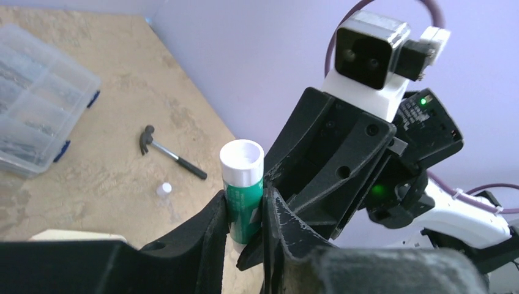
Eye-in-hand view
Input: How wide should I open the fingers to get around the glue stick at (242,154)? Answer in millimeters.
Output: Best guess: 18 millimeters.
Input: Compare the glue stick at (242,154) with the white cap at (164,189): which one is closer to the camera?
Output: The glue stick sits closer.
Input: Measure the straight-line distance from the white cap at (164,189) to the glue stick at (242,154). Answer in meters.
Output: I'd say 0.404 meters.
